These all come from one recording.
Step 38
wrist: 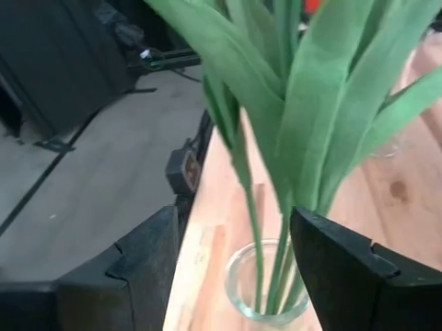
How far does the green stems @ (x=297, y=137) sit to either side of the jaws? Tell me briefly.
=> Probably 0.027 meters right.
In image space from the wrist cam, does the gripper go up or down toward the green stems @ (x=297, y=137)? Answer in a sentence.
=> Nudge it up.
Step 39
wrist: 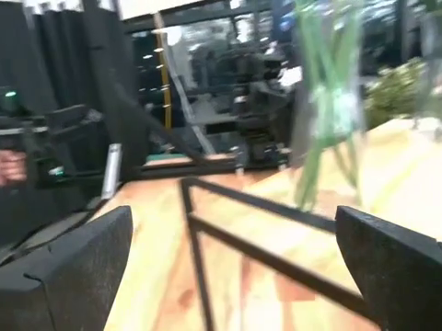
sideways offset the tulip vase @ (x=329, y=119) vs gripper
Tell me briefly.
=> Probably 0.071 meters right.
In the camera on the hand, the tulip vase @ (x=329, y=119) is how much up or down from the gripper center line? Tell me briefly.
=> A correction of 0.013 meters up.
